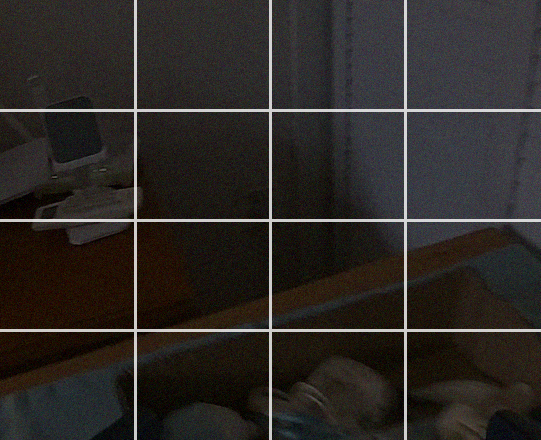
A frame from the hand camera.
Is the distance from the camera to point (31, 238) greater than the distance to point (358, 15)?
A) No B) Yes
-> A) No
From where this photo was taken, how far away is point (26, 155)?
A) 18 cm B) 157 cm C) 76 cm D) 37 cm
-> C) 76 cm
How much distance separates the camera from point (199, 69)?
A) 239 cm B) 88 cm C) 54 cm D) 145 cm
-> B) 88 cm
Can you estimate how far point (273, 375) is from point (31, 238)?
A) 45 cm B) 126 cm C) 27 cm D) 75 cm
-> A) 45 cm
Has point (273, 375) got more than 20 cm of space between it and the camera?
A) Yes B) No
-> A) Yes
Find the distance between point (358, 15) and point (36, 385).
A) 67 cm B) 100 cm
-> A) 67 cm
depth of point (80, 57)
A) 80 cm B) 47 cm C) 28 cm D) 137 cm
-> A) 80 cm
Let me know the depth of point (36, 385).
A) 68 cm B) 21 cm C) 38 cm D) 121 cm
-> C) 38 cm
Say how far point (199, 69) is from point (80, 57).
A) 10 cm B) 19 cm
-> B) 19 cm
